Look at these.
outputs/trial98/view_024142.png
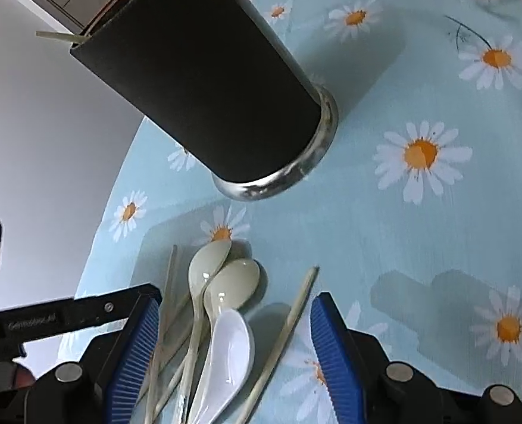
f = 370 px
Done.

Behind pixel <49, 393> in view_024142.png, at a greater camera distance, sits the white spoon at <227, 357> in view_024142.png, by 141 mm.
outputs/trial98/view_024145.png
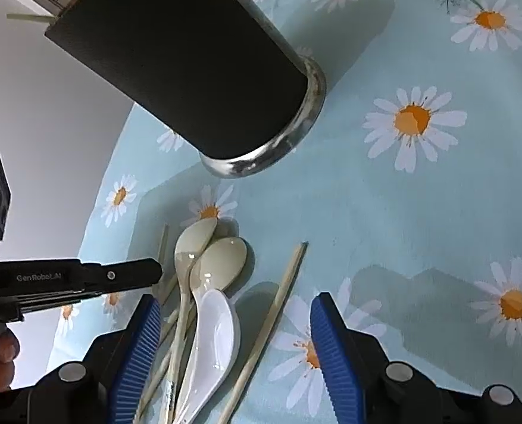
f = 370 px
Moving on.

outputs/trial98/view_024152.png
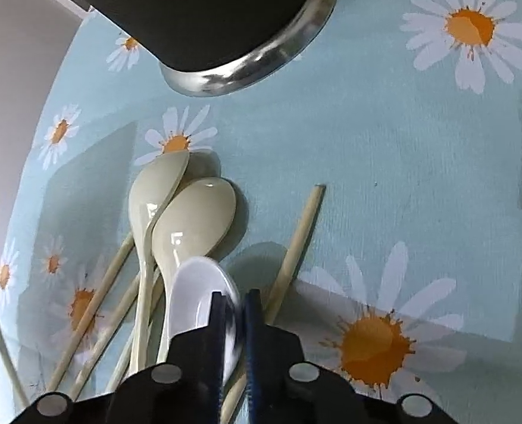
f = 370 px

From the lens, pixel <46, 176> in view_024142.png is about 1324 mm away.
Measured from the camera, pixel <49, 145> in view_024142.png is 1342 mm away.
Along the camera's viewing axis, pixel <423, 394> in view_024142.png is 70 mm out.
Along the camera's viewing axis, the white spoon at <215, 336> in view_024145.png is 195 mm out.
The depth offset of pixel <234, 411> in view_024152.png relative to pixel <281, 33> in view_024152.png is -35 mm.
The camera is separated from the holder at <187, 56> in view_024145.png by 186 mm.
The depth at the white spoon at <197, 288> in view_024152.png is 133 mm.
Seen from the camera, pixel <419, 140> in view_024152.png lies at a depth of 122 mm.
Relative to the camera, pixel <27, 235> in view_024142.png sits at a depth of 1231 mm.
